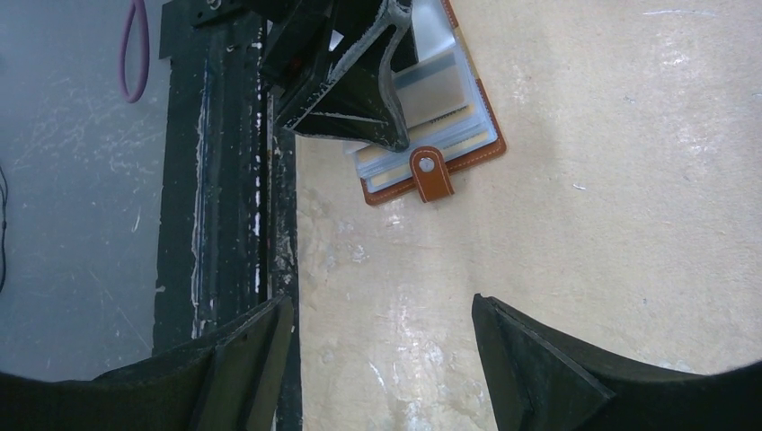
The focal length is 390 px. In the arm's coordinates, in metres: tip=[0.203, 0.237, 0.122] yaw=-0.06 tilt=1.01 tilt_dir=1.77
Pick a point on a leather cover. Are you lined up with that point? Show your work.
Leather cover: pixel (491, 152)
Spot straight below the gripper: (451, 313)
Offset right in the picture: about 0.033 m
Offset up in the picture: about 0.101 m
Picture right, in the arm's axes = (cos(yaw), sin(yaw)) = (cos(-0.06), sin(-0.06)) = (0.998, -0.060)
Picture up, in the arm's axes = (-sin(yaw), cos(yaw)) = (0.060, 0.998)
Move = offset right * picture right + offset up * picture up = 0.033 * (0.998, -0.060) + 0.101 * (0.060, 0.998) = (0.039, 0.099) m
Target = tip + move = (0.203, 0.237) + (0.039, 0.099) = (0.242, 0.336) m
Length of the move = sqrt(0.039^2 + 0.099^2) = 0.106 m
Lined up (within 0.02 m)? 0.106 >= 0.02, so no
